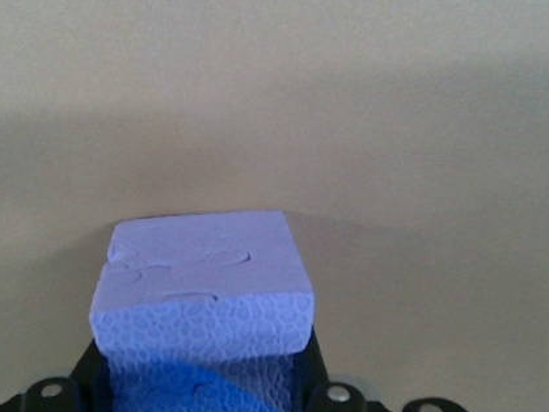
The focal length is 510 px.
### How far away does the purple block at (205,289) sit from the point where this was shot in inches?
5.2 inches

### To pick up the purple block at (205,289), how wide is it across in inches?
2.2 inches

